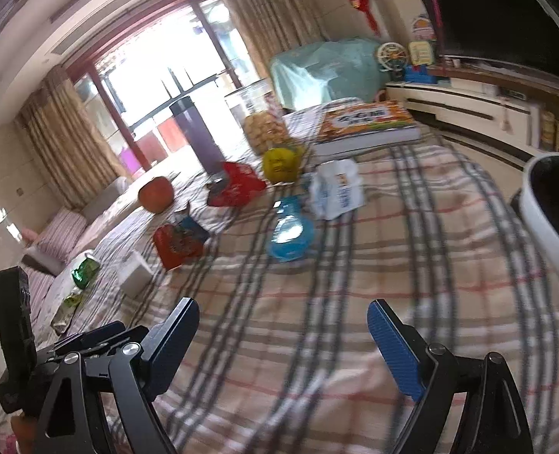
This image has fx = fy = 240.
Operator: Measure pixel x=298, y=88 to pixel x=306, y=51, straight line. [centimetres] Tell me briefly.
Robot: Roughly 49 cm.
Operator: For my depth test, please say which of pixel x=306, y=51 and pixel x=160, y=143 is the farther object. Tell me briefly.
Robot: Pixel x=160, y=143 is more distant.
Operator: Order pixel x=125, y=297 and pixel x=298, y=88 by distance to the camera: which is closest? Tell me briefly.
Robot: It's pixel x=125, y=297.
Operator: How far into the scene is pixel x=367, y=76, counting from the camera, in centimetres? Tell me briefly.
Robot: About 144 cm.
